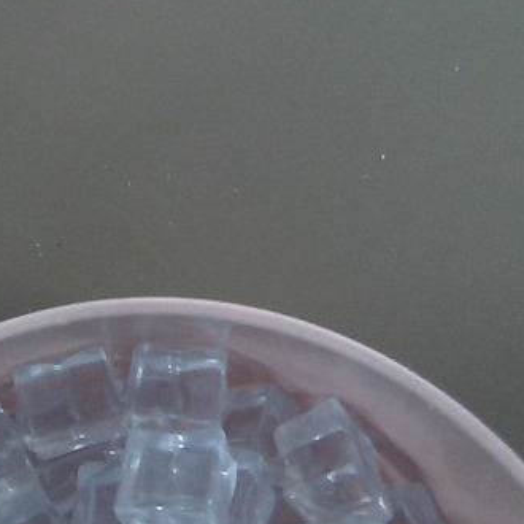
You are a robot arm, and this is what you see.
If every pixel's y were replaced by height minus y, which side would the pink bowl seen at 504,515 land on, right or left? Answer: right
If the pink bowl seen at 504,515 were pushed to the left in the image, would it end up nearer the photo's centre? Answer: yes
